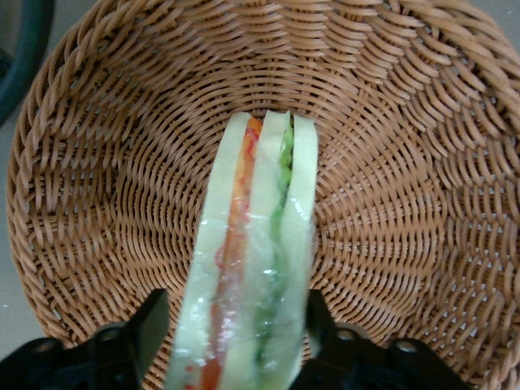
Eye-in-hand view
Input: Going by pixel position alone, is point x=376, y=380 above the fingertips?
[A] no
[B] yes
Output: [A] no
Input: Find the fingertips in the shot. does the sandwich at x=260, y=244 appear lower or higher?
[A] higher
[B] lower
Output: [A] higher
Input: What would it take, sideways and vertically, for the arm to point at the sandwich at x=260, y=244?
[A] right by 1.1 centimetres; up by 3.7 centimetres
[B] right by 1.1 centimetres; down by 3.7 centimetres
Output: [A] right by 1.1 centimetres; up by 3.7 centimetres
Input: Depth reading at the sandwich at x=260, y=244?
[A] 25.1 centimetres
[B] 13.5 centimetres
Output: [B] 13.5 centimetres
